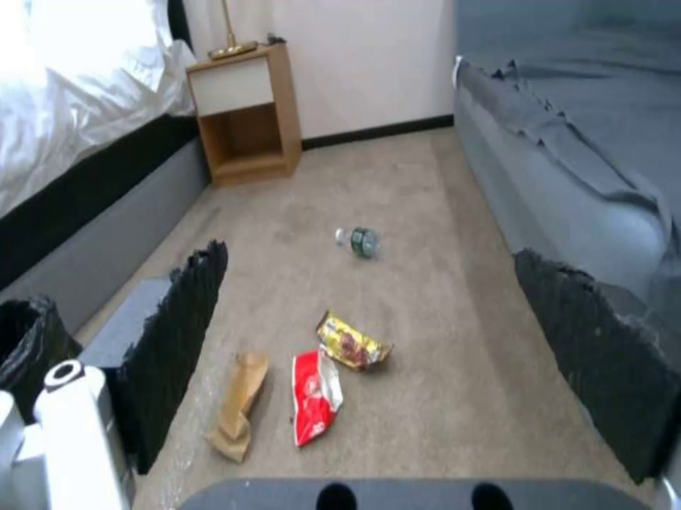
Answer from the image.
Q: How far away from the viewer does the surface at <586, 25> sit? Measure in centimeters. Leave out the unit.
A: 142.7
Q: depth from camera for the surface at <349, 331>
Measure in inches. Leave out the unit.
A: 32.8
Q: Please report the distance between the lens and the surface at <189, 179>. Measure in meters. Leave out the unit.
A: 1.652
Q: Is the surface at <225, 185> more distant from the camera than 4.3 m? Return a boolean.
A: false
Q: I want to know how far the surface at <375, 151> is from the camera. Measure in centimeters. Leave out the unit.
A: 177.1
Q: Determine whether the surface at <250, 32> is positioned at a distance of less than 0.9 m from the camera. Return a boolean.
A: false
